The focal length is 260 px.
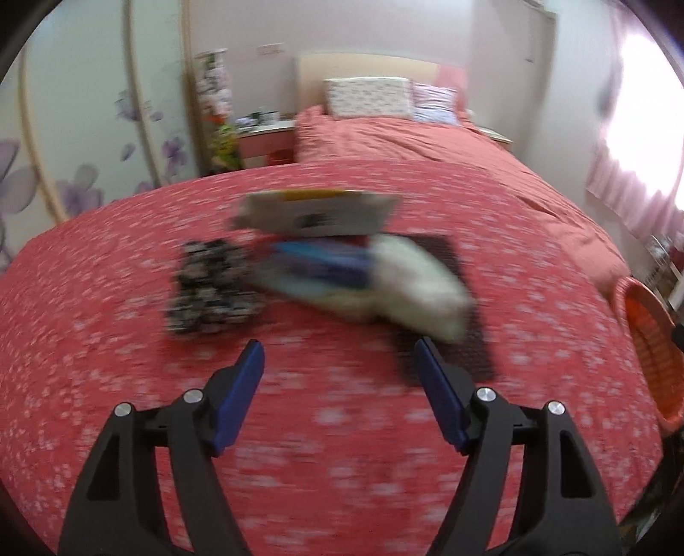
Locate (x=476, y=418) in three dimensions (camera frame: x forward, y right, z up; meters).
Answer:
(0.062, 0.040, -0.041)

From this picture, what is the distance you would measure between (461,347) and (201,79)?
2.17 m

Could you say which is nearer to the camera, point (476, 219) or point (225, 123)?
point (476, 219)

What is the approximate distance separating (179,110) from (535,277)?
211.5cm

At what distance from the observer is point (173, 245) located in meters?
0.25

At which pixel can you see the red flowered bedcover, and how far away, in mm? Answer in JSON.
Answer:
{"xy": [299, 427], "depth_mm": 130}

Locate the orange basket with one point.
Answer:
(646, 342)

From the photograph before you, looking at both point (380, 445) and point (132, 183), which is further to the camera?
point (132, 183)

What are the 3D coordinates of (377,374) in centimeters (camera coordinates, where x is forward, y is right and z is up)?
(15.5, 2.3, -5.9)

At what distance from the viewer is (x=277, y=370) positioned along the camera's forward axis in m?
0.16

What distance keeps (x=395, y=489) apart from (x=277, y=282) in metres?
0.16

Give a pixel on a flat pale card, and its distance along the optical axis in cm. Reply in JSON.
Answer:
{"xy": [316, 211], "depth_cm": 18.0}

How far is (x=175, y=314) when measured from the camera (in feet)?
0.48

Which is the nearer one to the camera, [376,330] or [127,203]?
[376,330]

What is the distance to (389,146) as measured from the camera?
120.7 centimetres

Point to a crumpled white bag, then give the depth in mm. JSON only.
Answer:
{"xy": [411, 286], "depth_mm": 152}

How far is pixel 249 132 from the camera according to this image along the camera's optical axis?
156.1cm

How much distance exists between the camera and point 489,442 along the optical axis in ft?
0.16

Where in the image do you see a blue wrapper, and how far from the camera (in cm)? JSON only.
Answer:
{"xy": [325, 265], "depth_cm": 17.6}

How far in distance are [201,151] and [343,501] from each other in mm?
2376

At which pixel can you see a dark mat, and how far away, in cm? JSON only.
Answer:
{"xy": [453, 355], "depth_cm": 16.2}

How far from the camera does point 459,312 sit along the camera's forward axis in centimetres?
14.7

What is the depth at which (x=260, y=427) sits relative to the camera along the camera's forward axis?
12.9 cm
